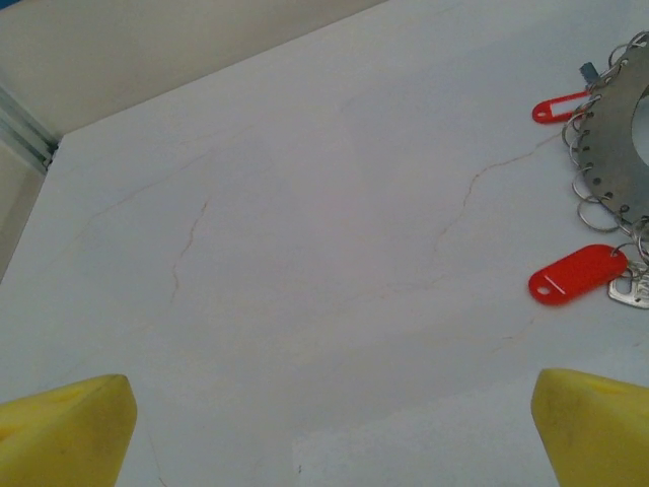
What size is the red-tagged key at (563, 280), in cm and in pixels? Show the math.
True span: about 4.8 cm
Edges: (533, 296), (620, 252)
Span in pixels = sqrt((620 - 533)^2 + (296 - 252)^2) = 97 px
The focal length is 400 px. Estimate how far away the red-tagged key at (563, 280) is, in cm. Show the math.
Distance = focal length * true span / span in pixels = 400 * 4.8 / 97 = 19.8 cm
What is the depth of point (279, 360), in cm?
22.6
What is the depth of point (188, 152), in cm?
38.5
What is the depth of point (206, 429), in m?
0.215
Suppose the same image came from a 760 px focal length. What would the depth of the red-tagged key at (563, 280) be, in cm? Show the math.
Distance = focal length * true span / span in pixels = 760 * 4.8 / 97 = 37.6 cm
